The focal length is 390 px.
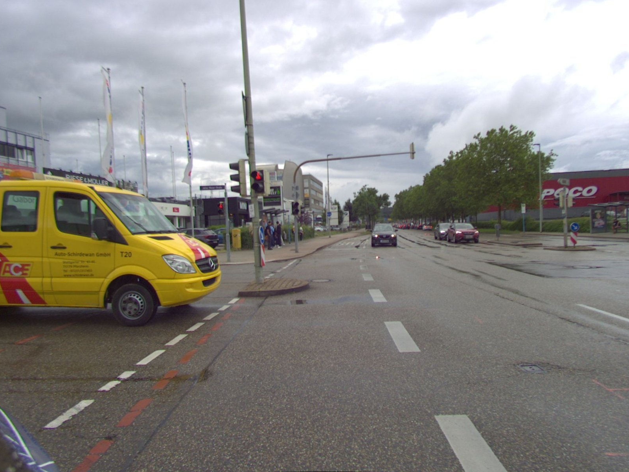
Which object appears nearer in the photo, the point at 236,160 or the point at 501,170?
the point at 236,160

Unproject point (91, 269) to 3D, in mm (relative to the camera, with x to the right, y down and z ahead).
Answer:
(-3451, 498, 6166)

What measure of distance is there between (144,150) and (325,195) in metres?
46.2

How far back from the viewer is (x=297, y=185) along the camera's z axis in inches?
910

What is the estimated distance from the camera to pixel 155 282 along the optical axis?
6.11 metres

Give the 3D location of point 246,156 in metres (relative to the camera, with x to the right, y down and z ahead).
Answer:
(-1.63, -1.86, 9.47)

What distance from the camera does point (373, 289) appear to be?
851 centimetres

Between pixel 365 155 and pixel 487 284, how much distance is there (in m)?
14.9

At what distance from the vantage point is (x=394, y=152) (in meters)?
22.3

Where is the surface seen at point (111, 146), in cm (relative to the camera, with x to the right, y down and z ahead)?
(-1108, -472, 2175)

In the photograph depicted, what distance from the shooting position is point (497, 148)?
5019cm

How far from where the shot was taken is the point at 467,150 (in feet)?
179

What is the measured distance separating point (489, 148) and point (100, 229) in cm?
5434

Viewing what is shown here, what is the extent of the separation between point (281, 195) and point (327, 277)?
108ft

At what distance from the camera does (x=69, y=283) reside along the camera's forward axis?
6179 millimetres

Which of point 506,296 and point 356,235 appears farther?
point 356,235

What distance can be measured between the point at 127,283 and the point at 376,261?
10905 millimetres

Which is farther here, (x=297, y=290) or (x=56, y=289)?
(x=297, y=290)

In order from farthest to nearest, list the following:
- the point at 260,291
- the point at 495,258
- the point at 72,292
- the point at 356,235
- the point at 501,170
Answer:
the point at 356,235 → the point at 501,170 → the point at 495,258 → the point at 260,291 → the point at 72,292

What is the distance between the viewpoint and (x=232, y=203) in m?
61.7

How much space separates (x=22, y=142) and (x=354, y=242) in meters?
45.0

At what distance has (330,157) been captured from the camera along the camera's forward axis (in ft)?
74.3

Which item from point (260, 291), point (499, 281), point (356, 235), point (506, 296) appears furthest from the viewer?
point (356, 235)
